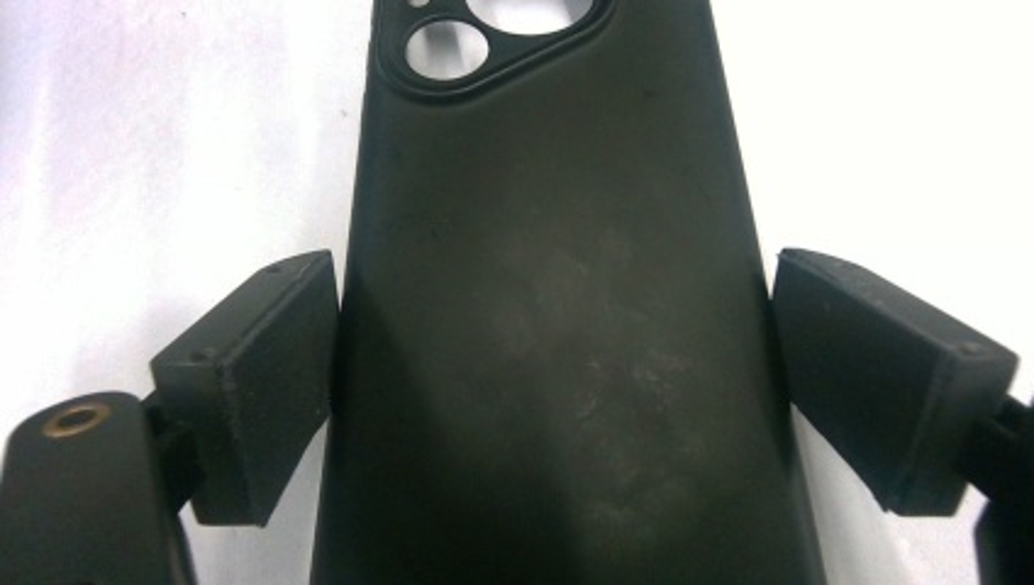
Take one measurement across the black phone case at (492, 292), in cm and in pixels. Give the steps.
True size ≈ 7.1 cm
Edge pixels: (345, 292), (764, 292)
Size in the image = 764 − 345 = 419 px
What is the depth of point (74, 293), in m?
0.105
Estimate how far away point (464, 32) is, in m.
0.110
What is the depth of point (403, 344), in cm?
8.6
